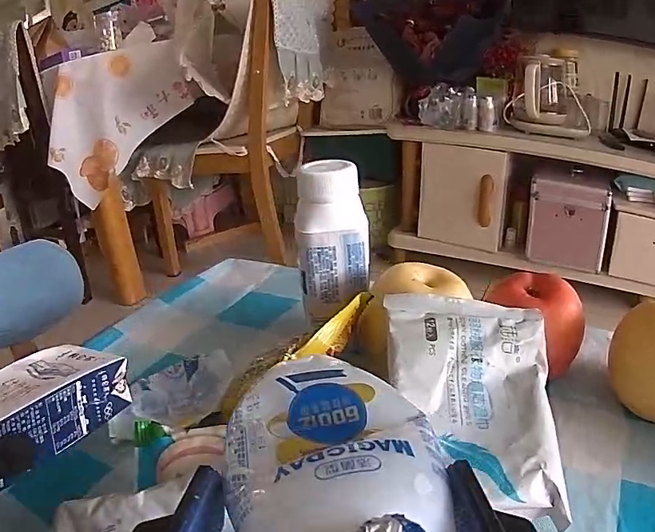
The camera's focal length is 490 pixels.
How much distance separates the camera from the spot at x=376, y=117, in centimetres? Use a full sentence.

The estimated depth of the spot at x=376, y=117 from the camera is 147.0 centimetres.

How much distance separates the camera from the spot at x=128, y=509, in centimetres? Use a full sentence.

The estimated depth of the spot at x=128, y=509 from the camera is 17.4 centimetres.

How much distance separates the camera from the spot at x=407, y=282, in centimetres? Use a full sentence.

The estimated depth of the spot at x=407, y=282 from the camera is 29.7 centimetres.

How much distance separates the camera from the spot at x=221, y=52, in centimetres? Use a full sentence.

The estimated depth of the spot at x=221, y=52 from the camera is 147.4 centimetres.

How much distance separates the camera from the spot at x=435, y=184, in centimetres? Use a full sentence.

The estimated depth of the spot at x=435, y=184 from the camera is 134.6 centimetres.

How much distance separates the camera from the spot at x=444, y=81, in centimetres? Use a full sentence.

The estimated depth of the spot at x=444, y=81 from the camera is 132.2 centimetres.

